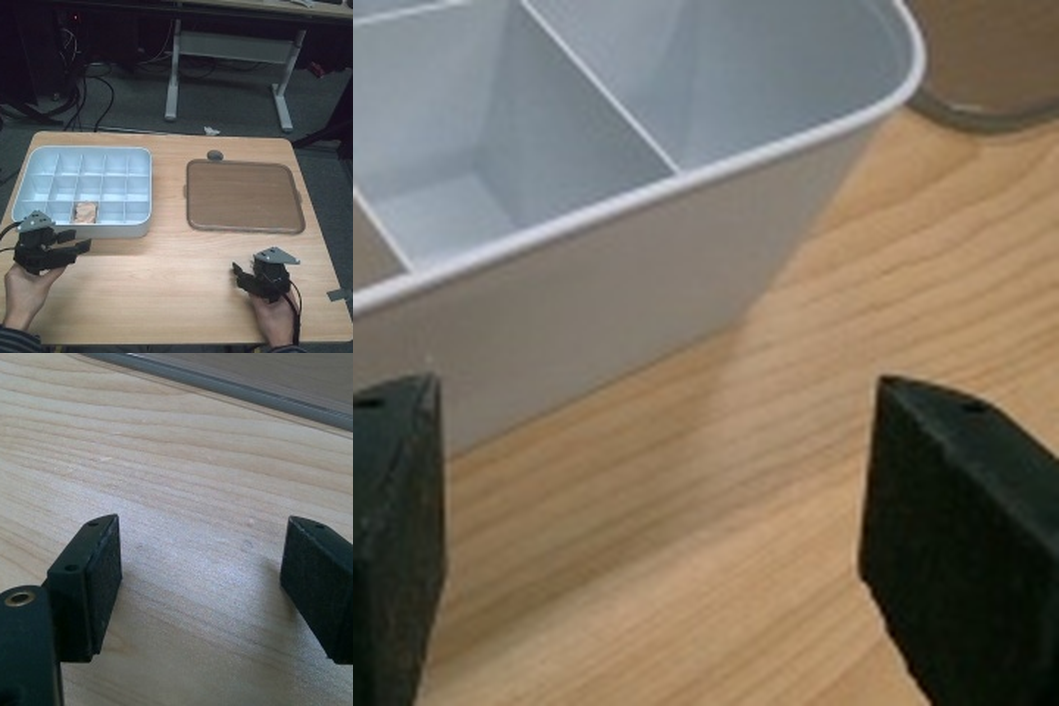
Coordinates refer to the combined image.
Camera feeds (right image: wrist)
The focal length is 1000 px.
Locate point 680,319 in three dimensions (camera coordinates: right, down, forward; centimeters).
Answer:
(-0.6, -0.7, 22.6)

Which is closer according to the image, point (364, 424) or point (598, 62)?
point (364, 424)

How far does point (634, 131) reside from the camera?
0.674ft

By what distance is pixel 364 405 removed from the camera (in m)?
0.09

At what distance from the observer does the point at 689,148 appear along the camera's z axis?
0.920ft

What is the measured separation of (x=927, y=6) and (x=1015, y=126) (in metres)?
0.06

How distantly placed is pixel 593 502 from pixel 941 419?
0.13 m

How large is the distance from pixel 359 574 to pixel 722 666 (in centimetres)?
14.7

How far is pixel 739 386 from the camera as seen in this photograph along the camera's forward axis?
0.25m

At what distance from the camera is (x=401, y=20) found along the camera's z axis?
203 millimetres

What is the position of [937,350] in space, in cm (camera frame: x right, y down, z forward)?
(6.1, 0.0, 28.2)

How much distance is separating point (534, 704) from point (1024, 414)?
15.7cm

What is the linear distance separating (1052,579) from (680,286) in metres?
0.14

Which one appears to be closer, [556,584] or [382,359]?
[382,359]

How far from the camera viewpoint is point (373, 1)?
0.27 m

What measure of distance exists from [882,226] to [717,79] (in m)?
0.07

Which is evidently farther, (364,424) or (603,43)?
(603,43)

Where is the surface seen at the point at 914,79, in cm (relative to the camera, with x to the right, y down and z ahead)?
(4.0, -5.4, 20.7)

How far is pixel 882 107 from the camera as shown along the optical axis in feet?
0.65

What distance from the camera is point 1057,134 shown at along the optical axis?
36.8 centimetres

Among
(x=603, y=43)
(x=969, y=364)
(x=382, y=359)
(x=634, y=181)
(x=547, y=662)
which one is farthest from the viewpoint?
(x=969, y=364)

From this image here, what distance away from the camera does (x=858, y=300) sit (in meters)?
0.28

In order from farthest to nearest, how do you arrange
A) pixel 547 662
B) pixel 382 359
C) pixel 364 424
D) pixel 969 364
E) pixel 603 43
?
pixel 969 364 → pixel 603 43 → pixel 547 662 → pixel 382 359 → pixel 364 424
